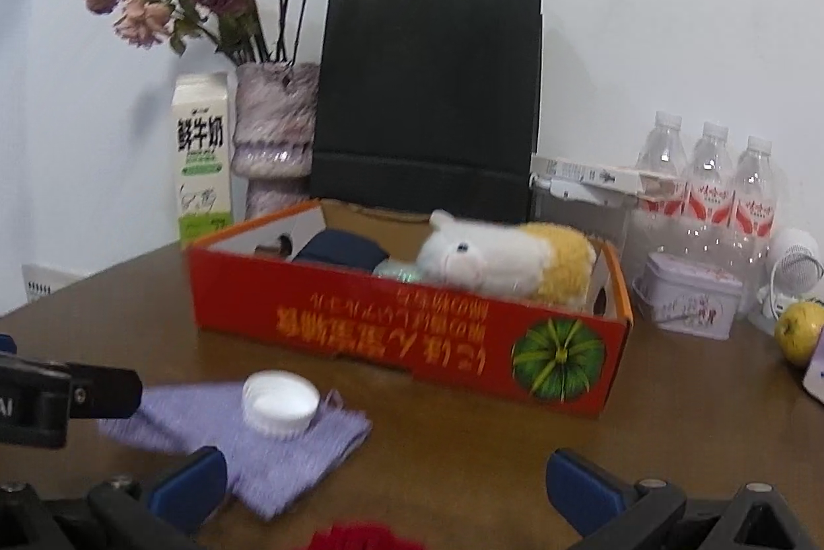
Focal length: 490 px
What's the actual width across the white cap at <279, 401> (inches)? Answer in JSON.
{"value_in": 1.6}
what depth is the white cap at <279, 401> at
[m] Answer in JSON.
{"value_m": 0.256}
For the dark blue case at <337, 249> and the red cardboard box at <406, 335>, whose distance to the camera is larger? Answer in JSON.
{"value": "dark blue case"}
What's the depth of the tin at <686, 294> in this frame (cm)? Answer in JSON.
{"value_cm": 43.0}
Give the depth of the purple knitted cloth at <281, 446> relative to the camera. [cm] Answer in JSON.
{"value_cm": 24.4}
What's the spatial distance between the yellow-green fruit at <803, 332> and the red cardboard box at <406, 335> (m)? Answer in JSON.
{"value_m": 0.398}
